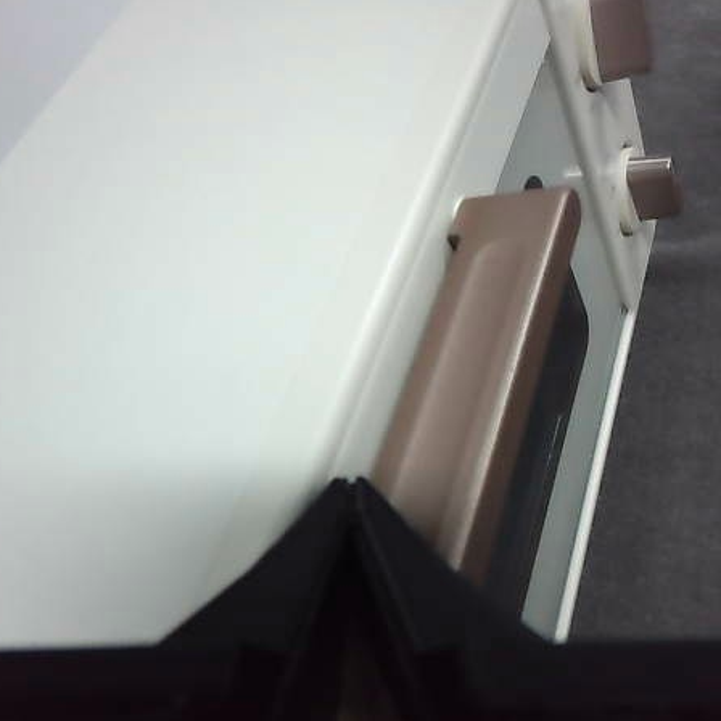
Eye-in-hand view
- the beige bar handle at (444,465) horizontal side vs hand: right
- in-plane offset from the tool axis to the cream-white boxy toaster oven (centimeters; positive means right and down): (-0.8, -3.9)
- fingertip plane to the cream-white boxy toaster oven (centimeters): 6.6
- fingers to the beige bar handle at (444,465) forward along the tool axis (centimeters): 1.6
